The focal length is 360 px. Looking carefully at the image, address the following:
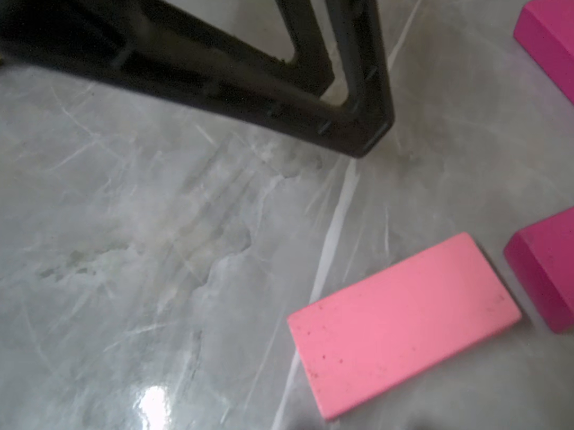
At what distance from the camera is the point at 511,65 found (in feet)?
0.498

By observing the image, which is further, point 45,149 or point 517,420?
point 45,149

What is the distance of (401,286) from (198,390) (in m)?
0.069

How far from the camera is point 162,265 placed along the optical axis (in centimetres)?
13.5

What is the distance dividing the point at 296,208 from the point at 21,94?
0.150 meters

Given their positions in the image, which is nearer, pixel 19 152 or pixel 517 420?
pixel 517 420

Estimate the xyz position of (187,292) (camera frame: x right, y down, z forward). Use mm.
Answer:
(-33, 25, 128)

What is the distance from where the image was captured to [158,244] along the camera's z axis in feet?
0.458

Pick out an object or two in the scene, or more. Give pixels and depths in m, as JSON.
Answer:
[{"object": "pink flat block", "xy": [405, 319], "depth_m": 0.093}]

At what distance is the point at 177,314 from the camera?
0.124 meters

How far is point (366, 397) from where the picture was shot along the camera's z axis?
3.39 inches

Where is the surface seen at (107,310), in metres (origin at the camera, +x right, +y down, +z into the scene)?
(-0.060, 0.031, 0.130)

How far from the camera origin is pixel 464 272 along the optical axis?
0.315 feet

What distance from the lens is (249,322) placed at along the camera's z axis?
0.118 m

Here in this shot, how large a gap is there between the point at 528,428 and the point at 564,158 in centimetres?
9.4

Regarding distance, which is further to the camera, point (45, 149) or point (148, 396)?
point (45, 149)

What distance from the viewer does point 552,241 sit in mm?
96
